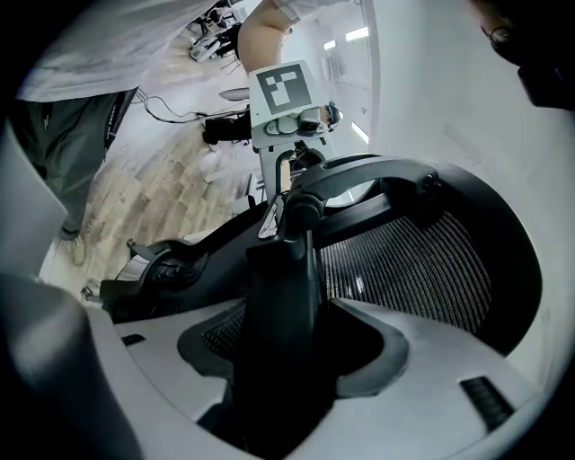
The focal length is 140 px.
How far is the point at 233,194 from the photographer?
2618 mm

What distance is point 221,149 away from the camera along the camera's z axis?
2.380m

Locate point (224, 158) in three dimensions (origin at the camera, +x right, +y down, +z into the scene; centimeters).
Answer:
(-131.8, -144.5, 244.8)

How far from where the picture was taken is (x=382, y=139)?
7.151ft

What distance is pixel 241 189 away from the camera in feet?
9.779

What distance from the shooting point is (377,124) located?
1.926 m

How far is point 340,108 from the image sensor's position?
500.7 centimetres

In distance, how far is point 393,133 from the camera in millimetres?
2002

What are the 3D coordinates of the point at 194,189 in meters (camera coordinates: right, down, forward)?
(-1.311, -0.559, 1.636)

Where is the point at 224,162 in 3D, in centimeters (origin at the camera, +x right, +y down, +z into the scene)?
(-130.2, -135.5, 243.6)

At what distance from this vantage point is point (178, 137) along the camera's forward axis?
53.45 inches

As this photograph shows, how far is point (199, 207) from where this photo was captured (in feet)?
5.512
